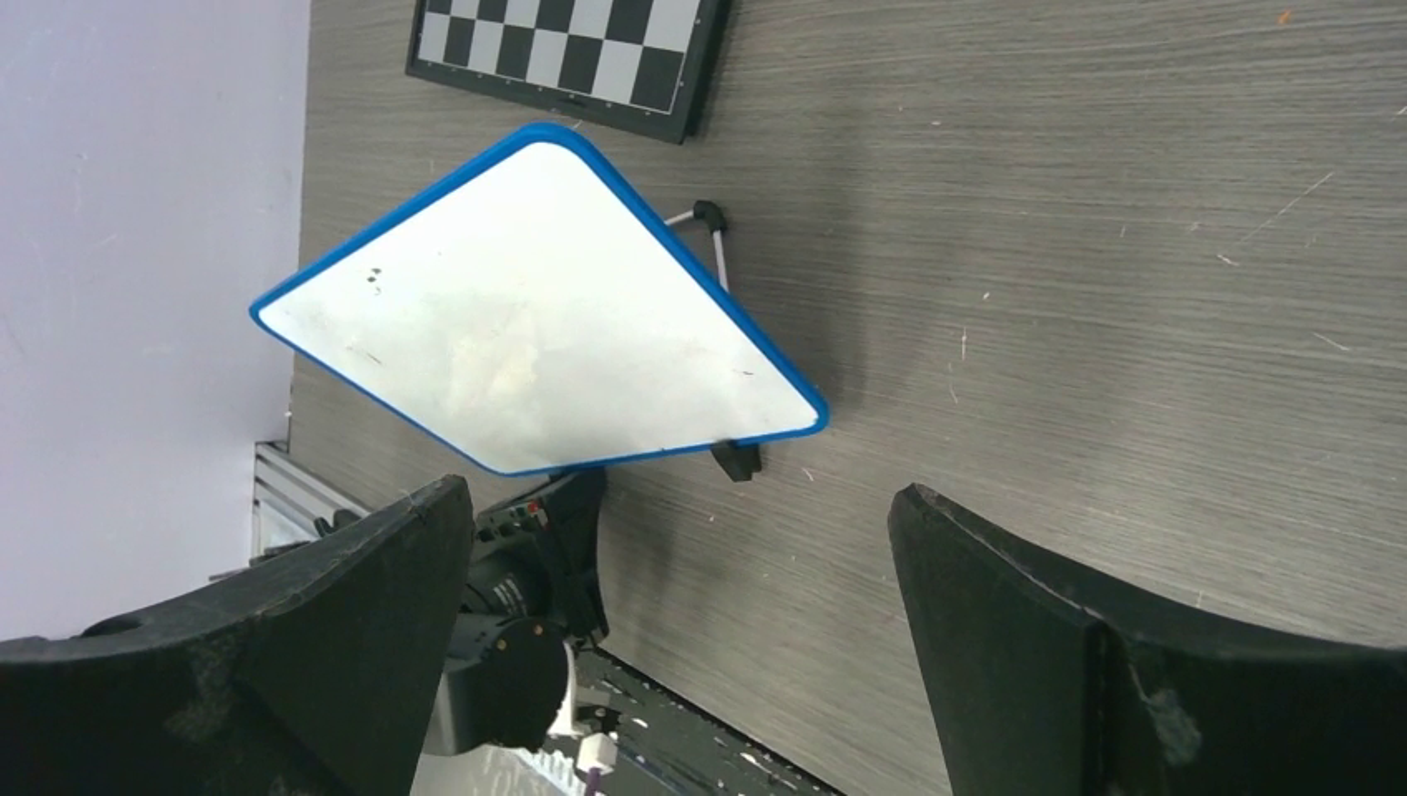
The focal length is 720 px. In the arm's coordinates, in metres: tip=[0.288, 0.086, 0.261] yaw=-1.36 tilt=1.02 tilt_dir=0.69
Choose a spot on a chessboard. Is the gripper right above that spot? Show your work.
Chessboard: pixel (603, 62)
Spot straight below the gripper: (993, 436)
Gap right in the image ≈ -0.236 m
Gap up in the image ≈ 0.236 m
Image right, in the arm's axes = (cos(yaw), sin(yaw)) = (cos(-1.36), sin(-1.36)) = (0.209, -0.978)
Image up, in the arm's axes = (-sin(yaw), cos(yaw)) = (0.978, 0.209)
Move = gap right × image right + gap up × image up = -0.236 × (0.209, -0.978) + 0.236 × (0.978, 0.209) = (0.181, 0.280) m
Target = tip + move = (0.288, 0.086) + (0.181, 0.280) = (0.469, 0.366) m
Length of the move = √(0.181² + 0.280²) = 0.333 m
Lined up (within 0.02 m)? 0.333 ≥ 0.02, so no
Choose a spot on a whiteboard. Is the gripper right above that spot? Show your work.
Whiteboard: pixel (520, 314)
Spot straight below the gripper: (993, 436)
Gap right in the image ≈ -0.193 m
Gap up in the image ≈ 0.060 m
Image right, in the arm's axes = (cos(yaw), sin(yaw)) = (cos(-1.36), sin(-1.36)) = (0.209, -0.978)
Image up, in the arm's axes = (-sin(yaw), cos(yaw)) = (0.978, 0.209)
Move = gap right × image right + gap up × image up = -0.193 × (0.209, -0.978) + 0.060 × (0.978, 0.209) = (0.018, 0.201) m
Target = tip + move = (0.288, 0.086) + (0.018, 0.201) = (0.306, 0.287) m
Length of the move = √(0.018² + 0.201²) = 0.202 m
Lined up (within 0.02 m)? 0.202 ≥ 0.02, so no
